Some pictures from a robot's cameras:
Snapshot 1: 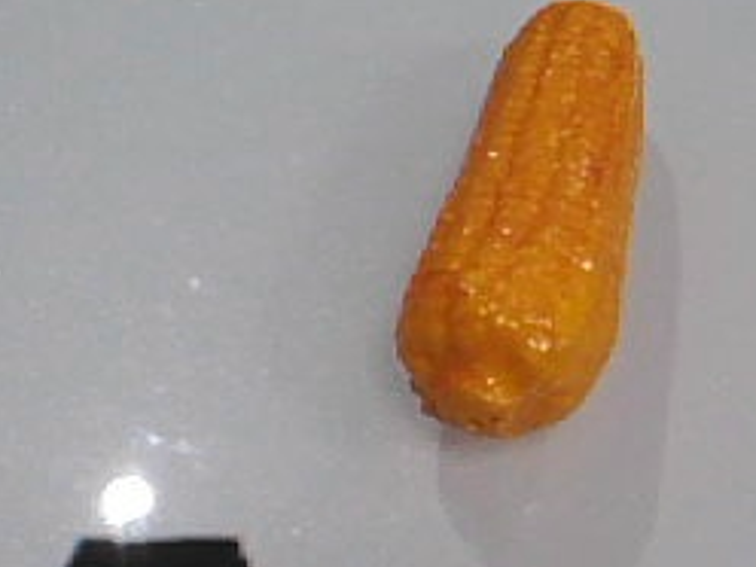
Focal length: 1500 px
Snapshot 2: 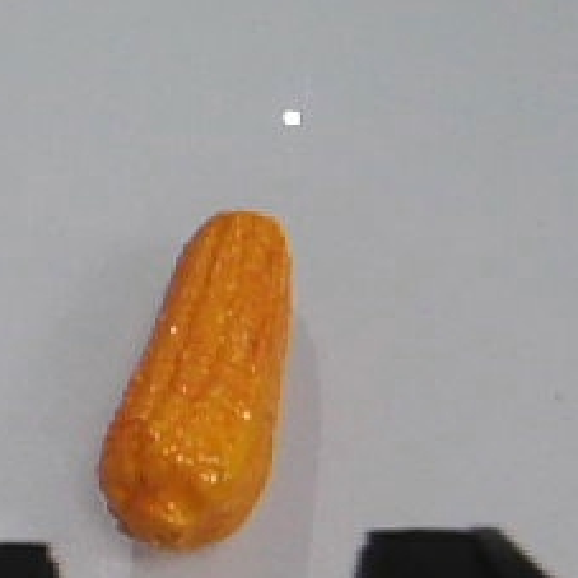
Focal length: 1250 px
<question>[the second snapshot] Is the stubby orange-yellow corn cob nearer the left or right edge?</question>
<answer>left</answer>
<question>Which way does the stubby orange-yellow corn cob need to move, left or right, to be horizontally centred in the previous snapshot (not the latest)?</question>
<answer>left</answer>
